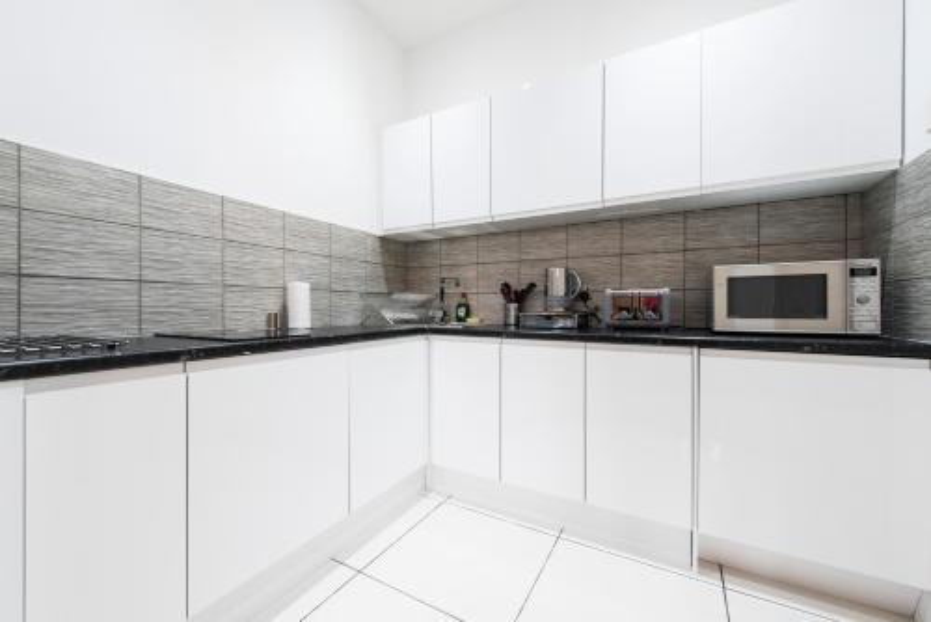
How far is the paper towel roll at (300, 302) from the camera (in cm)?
180.1
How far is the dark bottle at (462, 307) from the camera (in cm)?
245.3
